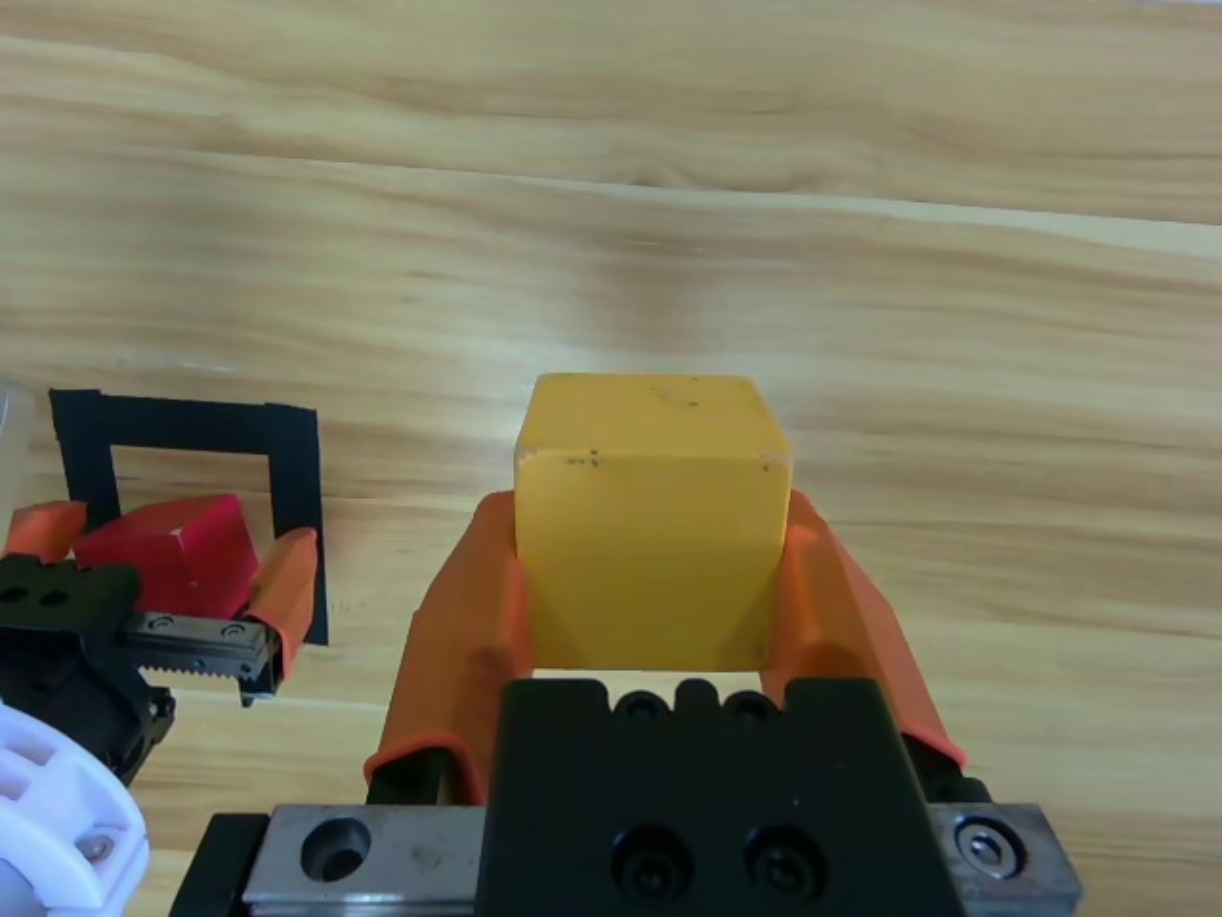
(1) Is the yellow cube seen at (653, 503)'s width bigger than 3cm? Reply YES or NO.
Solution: YES
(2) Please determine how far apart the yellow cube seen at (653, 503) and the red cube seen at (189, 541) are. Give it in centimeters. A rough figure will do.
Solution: I'd say 21cm.
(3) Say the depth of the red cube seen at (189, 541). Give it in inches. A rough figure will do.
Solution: That's 10in.
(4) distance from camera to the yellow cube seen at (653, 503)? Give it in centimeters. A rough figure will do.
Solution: 11cm, roughly.
